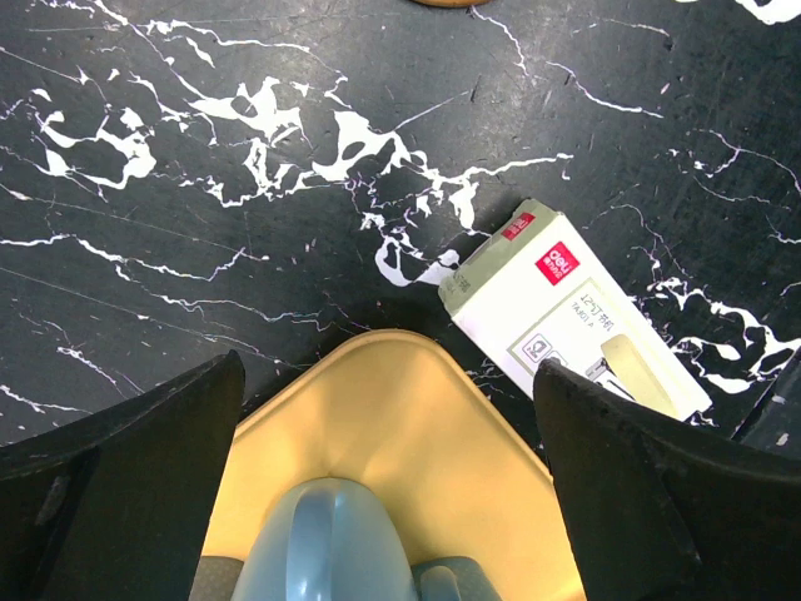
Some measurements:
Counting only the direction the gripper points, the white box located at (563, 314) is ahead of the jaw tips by 3.4cm.
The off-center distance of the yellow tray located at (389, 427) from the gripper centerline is 0.1cm to the right.
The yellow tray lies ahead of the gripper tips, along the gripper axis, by 2.3cm.
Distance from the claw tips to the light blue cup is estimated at 7.0cm.
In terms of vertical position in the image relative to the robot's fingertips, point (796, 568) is further down.
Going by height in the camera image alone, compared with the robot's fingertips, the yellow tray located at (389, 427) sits lower.
